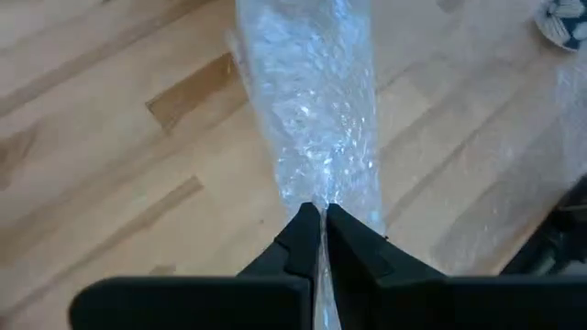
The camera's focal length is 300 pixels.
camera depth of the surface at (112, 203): 9.7 inches.
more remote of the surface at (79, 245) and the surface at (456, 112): The surface at (456, 112).
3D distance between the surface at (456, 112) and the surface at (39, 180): 15.2 inches.
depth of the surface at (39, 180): 9.9 inches.
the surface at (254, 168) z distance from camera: 10.4 inches.
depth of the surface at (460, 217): 10.1 inches.
